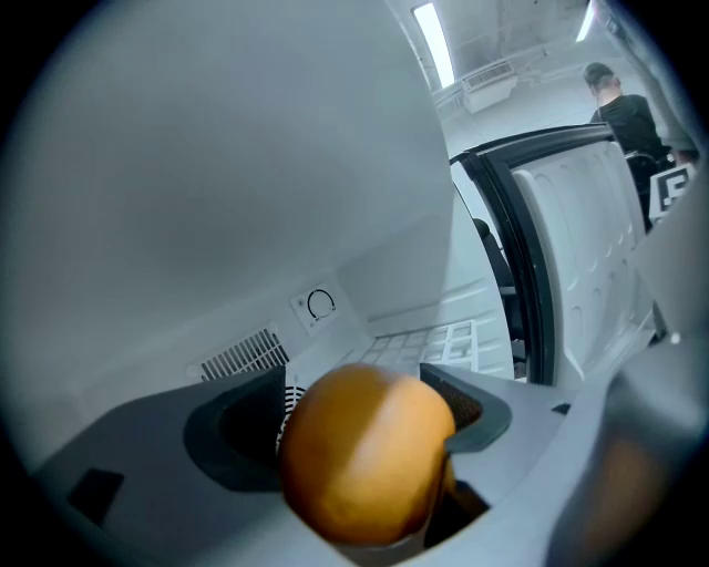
Input: Find the distance between pixel (246,351) and the camera. (in centimeters) Number only.
Output: 14.6
Input: So how far away from us is pixel (411,235) in this picture (centimeters)? Number only.
Output: 18.8
Input: Does the slatted vent at pixel (246,356) appear deeper in the image than pixel (353,313)?
Output: no
Input: is the round dial at pixel (320,306) behind pixel (489,264) depth-wise
Output: yes
Input: In three-dimensional space, how far apart are the round dial at pixel (320,306) and the slatted vent at pixel (246,356) (centimeters)? Number only.
Output: 11.6
Input: Which one is less deep in the scene, pixel (459,346) or pixel (443,259)?
Output: pixel (459,346)
